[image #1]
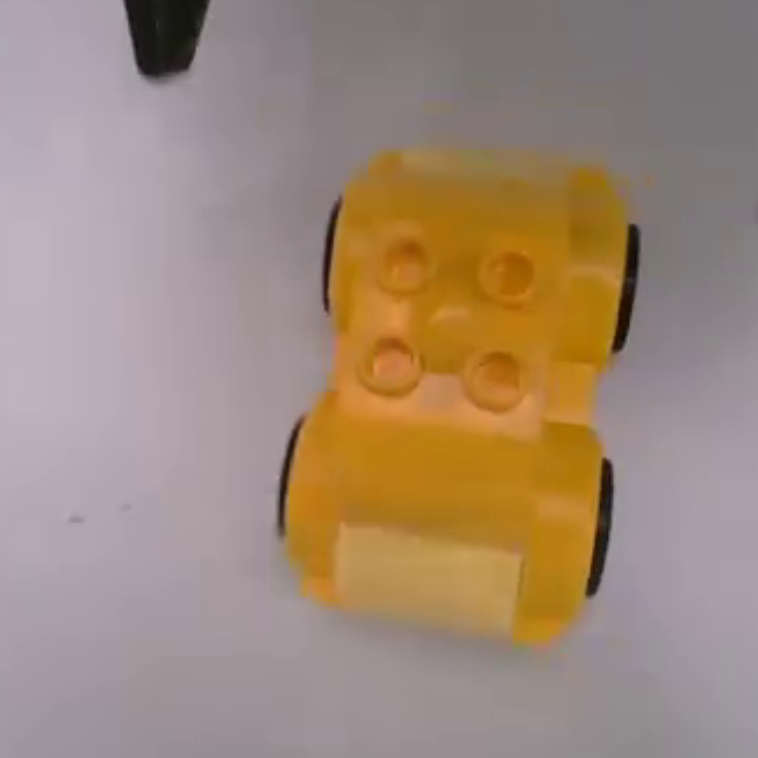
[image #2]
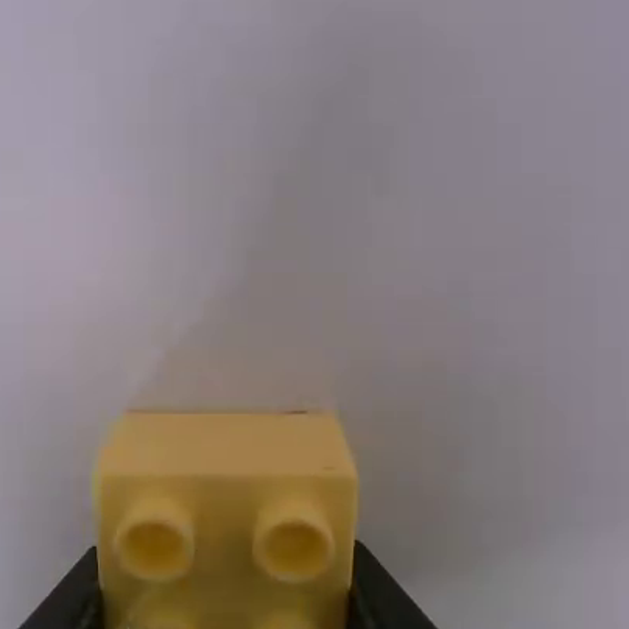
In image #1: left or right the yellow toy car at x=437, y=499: Right.
